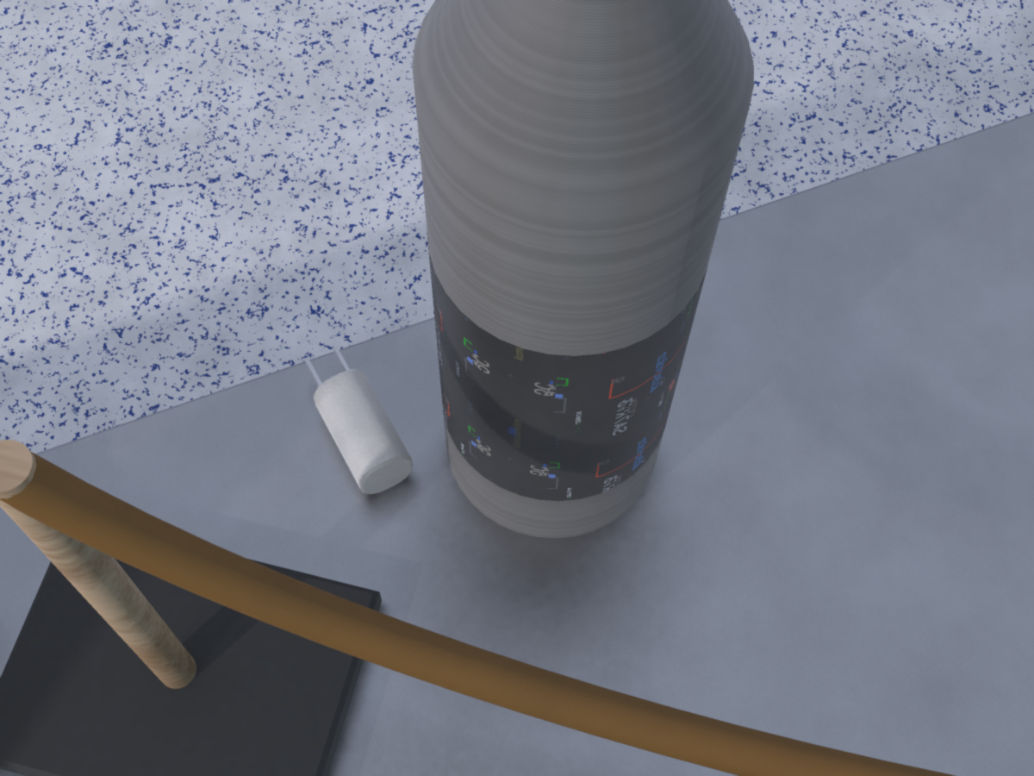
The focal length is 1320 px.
Depth estimate for pixel (x=597, y=51), please. Give it in mm.
297 mm

How far away from the viewer does the charger at pixel (x=361, y=428) sit in mm?
520 mm

How far from the camera would you say pixel (x=192, y=685) is in mm?
485 mm

depth from camera for pixel (x=445, y=344)
Give it in mm.
434 mm

Where along the depth axis is pixel (x=12, y=392), counting from the camera in mm?
1261 mm

In this image, is pixel (x=478, y=749) over 270 mm away from the camera? Yes or no?
yes

Is pixel (x=779, y=647) less than 320 mm away from where the picture was taken? Yes or no?
no

Judging from the image, how far is pixel (x=675, y=399) from the charger at pixel (x=361, y=428) in mm?
134 mm

